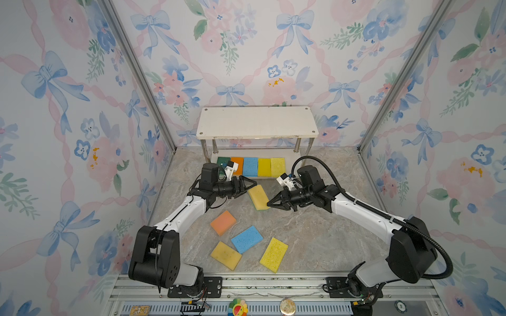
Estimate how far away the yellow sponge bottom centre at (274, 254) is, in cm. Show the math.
Opposite edges: (268, 267), (281, 242)
True span ≈ 11.4 cm
Span in pixels = √((281 − 268)² + (267 − 242)²) = 28 px
Focal length ≈ 200 px
Depth = focal length × true span / span in pixels = 200 × 11.4 / 28 = 81.4 cm
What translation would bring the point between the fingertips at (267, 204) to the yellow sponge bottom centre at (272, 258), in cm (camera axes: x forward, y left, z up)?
4.4, -2.3, -23.0
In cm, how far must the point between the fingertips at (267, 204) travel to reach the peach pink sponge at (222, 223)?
26.9
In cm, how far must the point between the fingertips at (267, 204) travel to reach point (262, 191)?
6.3
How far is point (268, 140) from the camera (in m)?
1.24
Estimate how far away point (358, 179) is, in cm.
108.8
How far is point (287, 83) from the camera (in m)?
0.95
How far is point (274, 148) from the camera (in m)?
1.24
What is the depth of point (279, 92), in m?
0.99
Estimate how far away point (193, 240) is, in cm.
87.3
